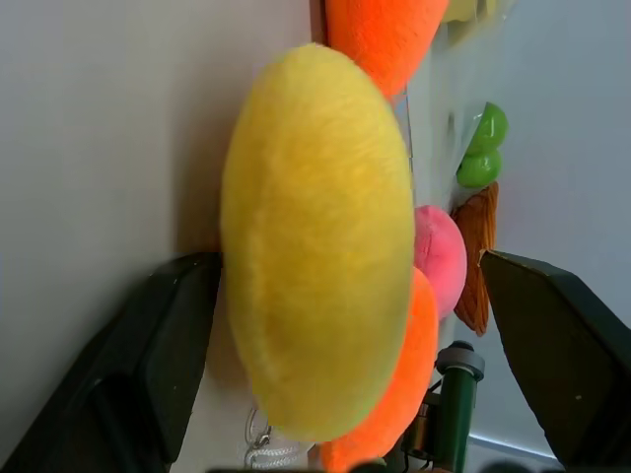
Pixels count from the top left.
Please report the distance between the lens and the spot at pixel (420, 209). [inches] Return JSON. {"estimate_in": 11.8}
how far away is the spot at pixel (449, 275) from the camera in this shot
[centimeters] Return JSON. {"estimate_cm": 28.6}
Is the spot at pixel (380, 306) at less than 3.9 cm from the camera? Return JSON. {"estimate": false}
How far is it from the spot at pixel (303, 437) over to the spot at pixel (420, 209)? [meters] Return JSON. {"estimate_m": 0.235}
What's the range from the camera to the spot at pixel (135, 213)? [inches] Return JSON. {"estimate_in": 3.4}
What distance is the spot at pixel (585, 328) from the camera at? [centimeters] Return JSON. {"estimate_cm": 6.5}
